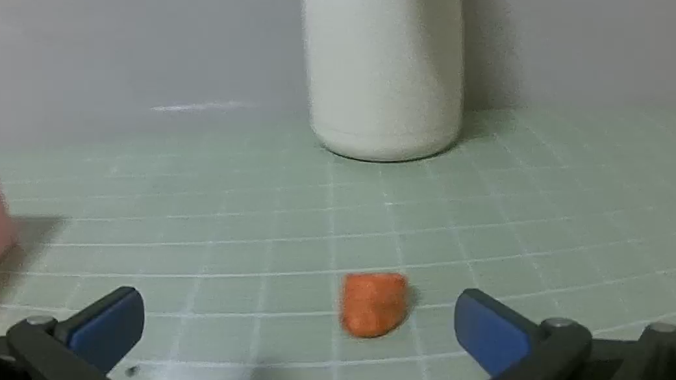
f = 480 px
the white jug at (364, 54) depth from viewpoint: 33.5 cm.
the orange scrap at (371, 298) breadth: 3.0 cm.
